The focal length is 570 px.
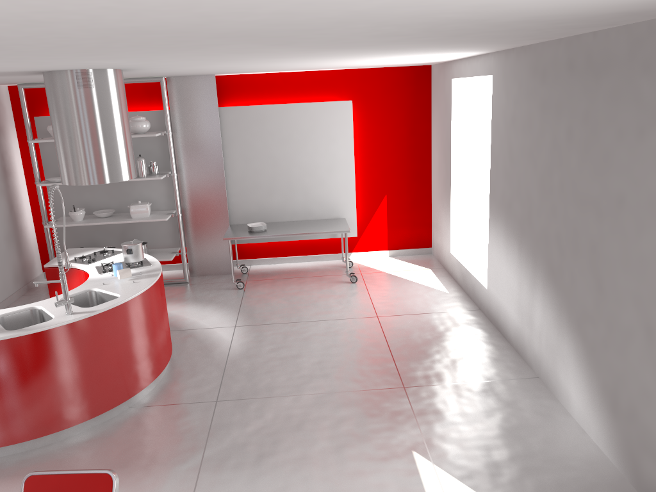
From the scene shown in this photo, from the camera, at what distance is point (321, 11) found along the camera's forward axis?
201cm

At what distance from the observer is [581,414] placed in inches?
155

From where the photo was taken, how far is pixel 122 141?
16.3ft

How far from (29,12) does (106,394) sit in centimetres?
319

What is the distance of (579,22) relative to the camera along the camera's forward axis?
2.85 m

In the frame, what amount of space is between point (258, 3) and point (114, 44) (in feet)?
4.40

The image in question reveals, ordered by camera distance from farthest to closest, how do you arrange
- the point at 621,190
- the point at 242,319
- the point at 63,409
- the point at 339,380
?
the point at 242,319, the point at 339,380, the point at 63,409, the point at 621,190

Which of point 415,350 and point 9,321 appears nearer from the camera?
point 9,321

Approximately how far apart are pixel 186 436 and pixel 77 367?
3.01 feet

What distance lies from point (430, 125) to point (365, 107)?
3.02 ft

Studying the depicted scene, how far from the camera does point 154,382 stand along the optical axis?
4.77 meters

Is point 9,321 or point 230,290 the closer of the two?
point 9,321

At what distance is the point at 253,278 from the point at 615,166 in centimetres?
502

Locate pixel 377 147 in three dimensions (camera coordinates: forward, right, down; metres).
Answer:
(7.75, 0.68, -1.35)

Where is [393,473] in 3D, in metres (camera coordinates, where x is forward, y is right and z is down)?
(3.56, 0.41, 1.43)

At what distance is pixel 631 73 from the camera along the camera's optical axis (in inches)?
122

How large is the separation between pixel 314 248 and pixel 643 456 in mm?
5371

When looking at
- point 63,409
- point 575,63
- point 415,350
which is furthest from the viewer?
point 415,350

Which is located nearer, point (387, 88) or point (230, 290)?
point (230, 290)

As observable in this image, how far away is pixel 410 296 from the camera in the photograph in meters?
6.55

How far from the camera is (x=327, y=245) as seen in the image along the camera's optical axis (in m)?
8.07

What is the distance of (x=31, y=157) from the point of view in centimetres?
691

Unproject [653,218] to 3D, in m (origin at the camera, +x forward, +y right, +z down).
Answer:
(2.98, 1.71, -0.15)
